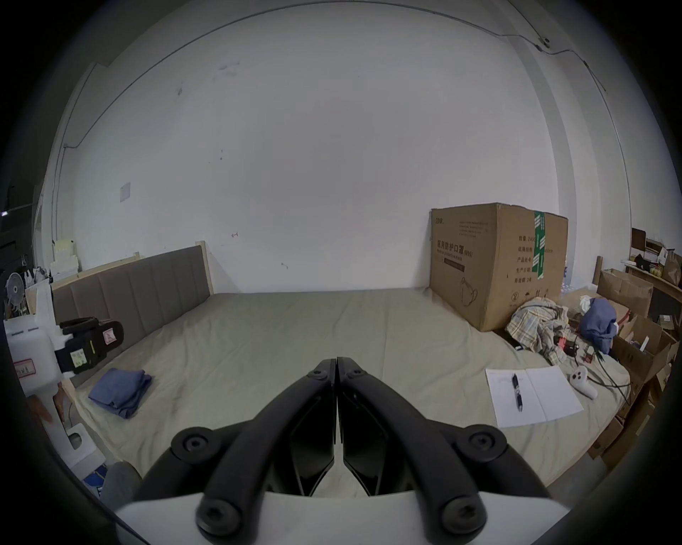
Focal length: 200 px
the point at (401, 223) camera depth (meters):
1.148
viewer distance to the point at (299, 262) (meters):
1.223
straight-line distance the point at (401, 223) to the point at (244, 157) (meters):
1.077
